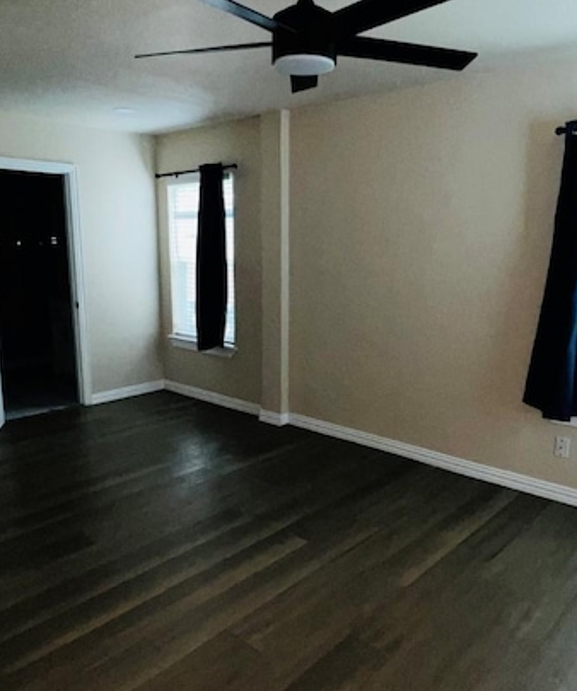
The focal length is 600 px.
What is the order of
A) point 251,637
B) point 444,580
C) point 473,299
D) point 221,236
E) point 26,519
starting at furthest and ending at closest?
point 221,236 → point 473,299 → point 26,519 → point 444,580 → point 251,637

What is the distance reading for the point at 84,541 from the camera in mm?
3019

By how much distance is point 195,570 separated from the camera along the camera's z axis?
2738mm

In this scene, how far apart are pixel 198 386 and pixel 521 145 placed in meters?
3.53

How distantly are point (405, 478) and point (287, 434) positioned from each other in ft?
3.98

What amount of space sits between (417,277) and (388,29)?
151 cm

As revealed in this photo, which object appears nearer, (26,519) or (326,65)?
(326,65)

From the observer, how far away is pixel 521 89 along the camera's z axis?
3.65 metres

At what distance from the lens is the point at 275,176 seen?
193 inches

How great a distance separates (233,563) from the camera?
2801 millimetres

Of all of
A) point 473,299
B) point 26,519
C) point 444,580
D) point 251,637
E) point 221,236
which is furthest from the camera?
point 221,236

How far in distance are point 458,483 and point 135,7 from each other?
3.07 meters

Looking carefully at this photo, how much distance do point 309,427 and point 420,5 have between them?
338 cm

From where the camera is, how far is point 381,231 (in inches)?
171

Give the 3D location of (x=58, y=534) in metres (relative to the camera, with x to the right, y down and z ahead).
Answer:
(-1.22, 1.02, 3.09)

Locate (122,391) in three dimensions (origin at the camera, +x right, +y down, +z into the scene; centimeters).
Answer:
(-164, 49, 596)

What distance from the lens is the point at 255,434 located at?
190 inches

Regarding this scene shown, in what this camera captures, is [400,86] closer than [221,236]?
Yes

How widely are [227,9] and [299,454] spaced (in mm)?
2933

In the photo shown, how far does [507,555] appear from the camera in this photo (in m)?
2.90

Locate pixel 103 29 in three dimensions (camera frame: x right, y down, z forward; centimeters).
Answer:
(-87, -144, 311)

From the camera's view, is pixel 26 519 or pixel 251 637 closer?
pixel 251 637

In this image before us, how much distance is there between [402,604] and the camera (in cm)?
246
